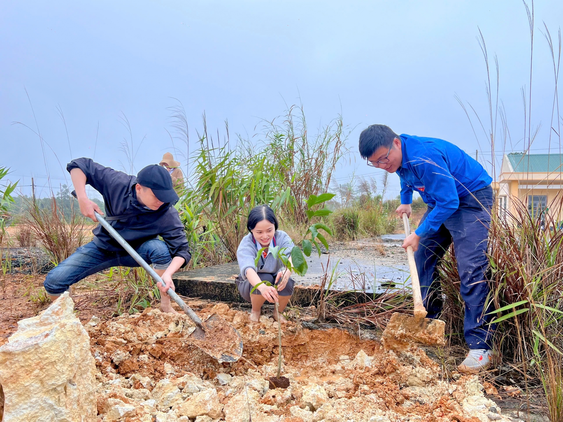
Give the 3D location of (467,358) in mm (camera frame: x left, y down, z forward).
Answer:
(-920, 730, 1846)

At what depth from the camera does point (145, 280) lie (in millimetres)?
2996

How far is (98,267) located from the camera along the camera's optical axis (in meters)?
2.65

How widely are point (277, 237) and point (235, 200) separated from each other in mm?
1597

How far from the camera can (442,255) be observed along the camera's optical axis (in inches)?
88.0

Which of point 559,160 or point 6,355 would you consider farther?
point 559,160

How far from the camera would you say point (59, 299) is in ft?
4.06

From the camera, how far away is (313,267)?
368cm

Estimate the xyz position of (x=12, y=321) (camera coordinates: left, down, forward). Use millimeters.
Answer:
(1958, 807, 2715)

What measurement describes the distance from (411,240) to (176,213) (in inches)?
65.3

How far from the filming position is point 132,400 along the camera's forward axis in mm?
1508

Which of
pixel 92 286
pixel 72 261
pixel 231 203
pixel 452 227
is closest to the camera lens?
pixel 452 227

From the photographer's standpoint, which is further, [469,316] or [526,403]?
[469,316]

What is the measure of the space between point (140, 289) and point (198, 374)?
53.6 inches

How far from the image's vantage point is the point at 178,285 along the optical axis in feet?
10.2

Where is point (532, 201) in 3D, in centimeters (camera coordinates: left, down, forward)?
(-133, -5, 198)

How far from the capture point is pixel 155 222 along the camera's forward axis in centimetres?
264

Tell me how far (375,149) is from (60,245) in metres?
3.36

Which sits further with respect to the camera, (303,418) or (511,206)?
(511,206)

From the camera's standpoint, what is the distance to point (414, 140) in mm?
2109

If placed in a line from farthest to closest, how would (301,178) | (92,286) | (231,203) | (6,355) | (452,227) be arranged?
(301,178) → (231,203) → (92,286) → (452,227) → (6,355)

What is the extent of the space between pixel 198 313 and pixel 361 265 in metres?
1.78

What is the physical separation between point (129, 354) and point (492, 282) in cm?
189
